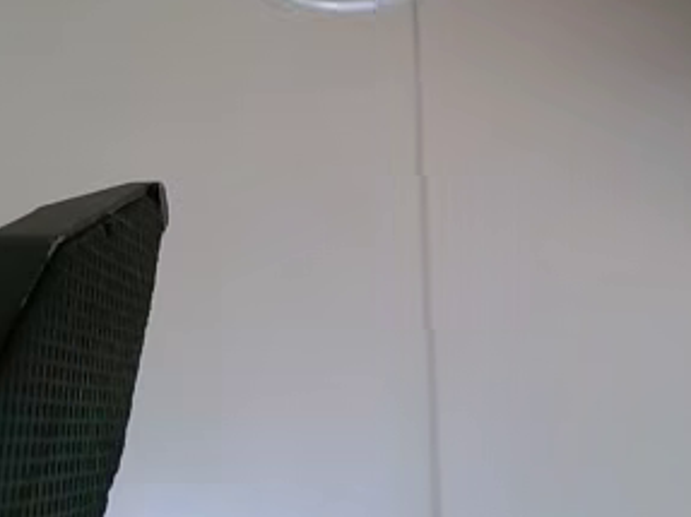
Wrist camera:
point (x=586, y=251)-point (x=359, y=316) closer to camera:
Point (x=586, y=251)
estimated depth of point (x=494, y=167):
262 mm
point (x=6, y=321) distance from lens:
68 mm
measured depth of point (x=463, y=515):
310 mm
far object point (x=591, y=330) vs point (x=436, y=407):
Point (x=436, y=407)
